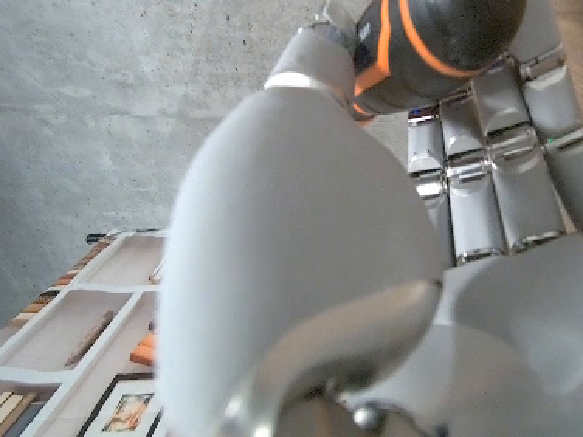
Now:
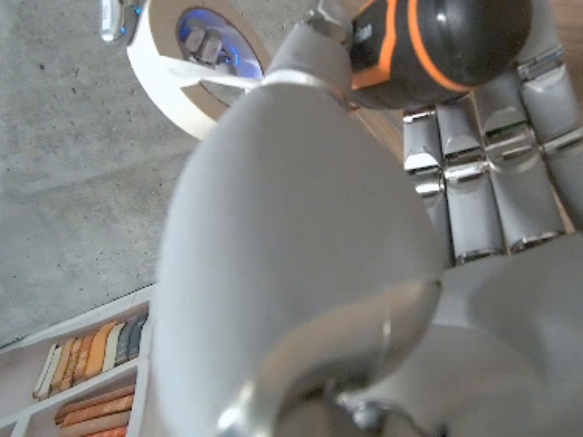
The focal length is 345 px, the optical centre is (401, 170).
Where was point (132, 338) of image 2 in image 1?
hidden
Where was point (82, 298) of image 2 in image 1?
hidden
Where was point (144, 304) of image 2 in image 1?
hidden
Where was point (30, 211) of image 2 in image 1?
[190, 132]
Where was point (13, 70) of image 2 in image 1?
[209, 16]
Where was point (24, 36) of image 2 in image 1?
out of view
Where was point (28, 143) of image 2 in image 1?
[203, 77]
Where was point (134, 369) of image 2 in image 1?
hidden
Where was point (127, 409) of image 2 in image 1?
hidden
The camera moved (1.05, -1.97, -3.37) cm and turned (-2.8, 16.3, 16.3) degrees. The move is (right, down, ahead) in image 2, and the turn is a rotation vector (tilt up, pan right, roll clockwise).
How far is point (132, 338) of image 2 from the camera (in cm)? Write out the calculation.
In image 1: hidden, so can't triangulate
Estimated depth ~ 66.0 cm
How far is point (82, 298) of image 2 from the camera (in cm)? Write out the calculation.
In image 1: hidden, so can't triangulate
Estimated depth ~ 86.0 cm
